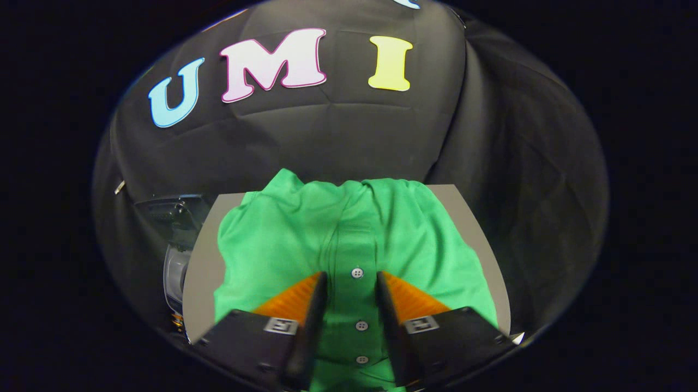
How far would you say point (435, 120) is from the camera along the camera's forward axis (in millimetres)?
590

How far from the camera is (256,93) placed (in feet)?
1.354

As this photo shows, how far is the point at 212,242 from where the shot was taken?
7.03 inches

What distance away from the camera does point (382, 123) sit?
0.603 metres

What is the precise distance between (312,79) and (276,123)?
21.6 centimetres

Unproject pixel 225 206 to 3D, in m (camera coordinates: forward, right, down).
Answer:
(0.221, -0.194, 0.004)

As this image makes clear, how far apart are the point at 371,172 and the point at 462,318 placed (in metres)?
0.749

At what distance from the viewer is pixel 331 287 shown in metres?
0.133

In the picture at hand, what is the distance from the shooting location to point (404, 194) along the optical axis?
21.4cm

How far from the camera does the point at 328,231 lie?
0.571 feet

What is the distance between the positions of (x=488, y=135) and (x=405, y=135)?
0.345 meters

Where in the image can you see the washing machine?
[175,273]

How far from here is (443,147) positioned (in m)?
0.685

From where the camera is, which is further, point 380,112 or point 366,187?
point 380,112

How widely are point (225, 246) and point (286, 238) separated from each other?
0.070 metres

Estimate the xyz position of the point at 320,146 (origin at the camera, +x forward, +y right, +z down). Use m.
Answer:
(0.631, -0.124, -0.247)

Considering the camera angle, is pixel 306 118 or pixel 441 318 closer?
pixel 441 318

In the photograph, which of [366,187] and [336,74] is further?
[336,74]

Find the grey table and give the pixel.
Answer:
[199, 273]
